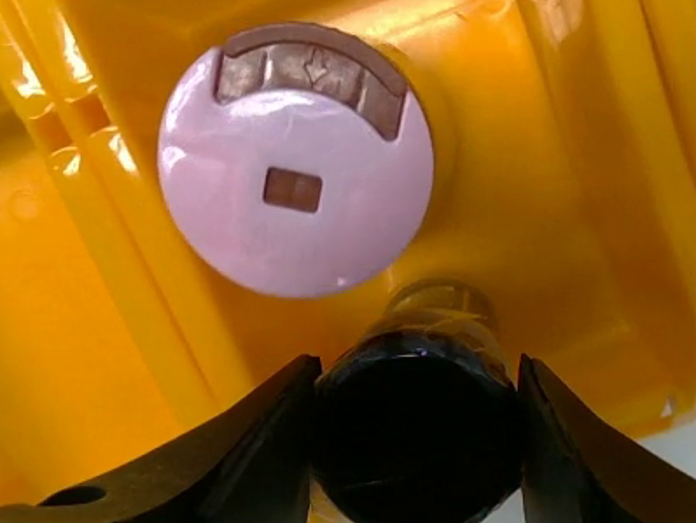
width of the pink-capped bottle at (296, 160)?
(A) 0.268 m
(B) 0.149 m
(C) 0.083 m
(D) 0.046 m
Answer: D
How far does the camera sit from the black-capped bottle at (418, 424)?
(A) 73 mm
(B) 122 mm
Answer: B
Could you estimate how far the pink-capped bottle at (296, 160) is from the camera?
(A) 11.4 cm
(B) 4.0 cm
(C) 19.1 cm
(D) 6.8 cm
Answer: A
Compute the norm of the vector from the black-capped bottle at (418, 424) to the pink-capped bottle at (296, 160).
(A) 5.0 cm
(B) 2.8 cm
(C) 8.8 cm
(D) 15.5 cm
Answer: A
